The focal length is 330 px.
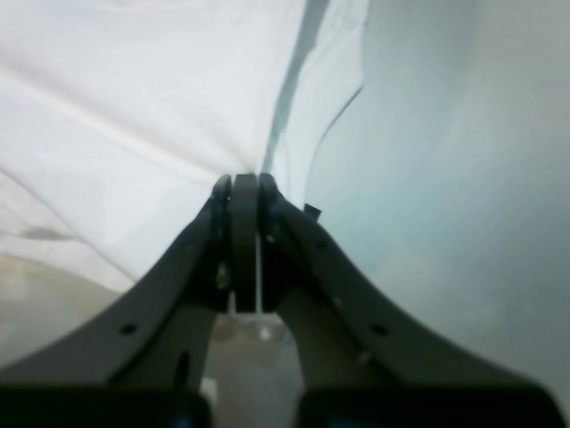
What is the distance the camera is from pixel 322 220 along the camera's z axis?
167 mm

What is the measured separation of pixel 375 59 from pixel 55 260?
183 millimetres

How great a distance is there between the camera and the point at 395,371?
0.050 meters

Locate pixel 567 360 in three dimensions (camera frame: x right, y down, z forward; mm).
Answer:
(151, 78, 178)

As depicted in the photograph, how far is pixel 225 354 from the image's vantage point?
17.5 centimetres

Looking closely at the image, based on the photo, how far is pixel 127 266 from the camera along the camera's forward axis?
148 millimetres

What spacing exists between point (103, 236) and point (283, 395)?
0.413 ft

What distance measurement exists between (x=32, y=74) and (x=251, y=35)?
10.1 cm

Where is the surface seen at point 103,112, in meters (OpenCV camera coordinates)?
(-0.083, -0.046, 0.145)

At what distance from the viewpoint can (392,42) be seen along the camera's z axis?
158 mm

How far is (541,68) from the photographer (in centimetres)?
16.0

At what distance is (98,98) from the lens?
14.4cm

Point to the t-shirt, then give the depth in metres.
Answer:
(99, 107), 0.144 metres

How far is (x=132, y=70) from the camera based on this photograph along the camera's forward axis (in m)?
0.143

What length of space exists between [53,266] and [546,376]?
10.36 inches
